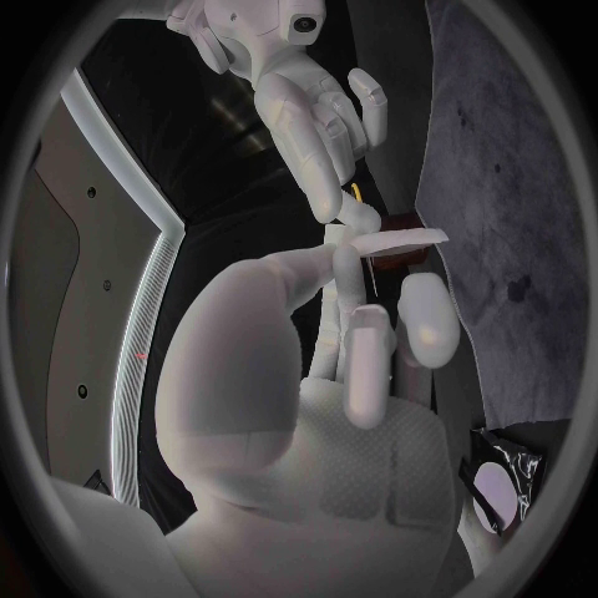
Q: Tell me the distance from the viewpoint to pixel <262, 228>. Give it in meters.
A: 1.027 meters
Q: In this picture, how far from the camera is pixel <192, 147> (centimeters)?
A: 88.2 centimeters
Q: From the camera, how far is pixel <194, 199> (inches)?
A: 47.6 inches
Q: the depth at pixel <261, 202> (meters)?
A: 1.114 meters
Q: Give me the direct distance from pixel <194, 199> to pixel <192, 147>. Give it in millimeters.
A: 403 millimeters
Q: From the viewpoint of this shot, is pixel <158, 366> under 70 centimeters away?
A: no
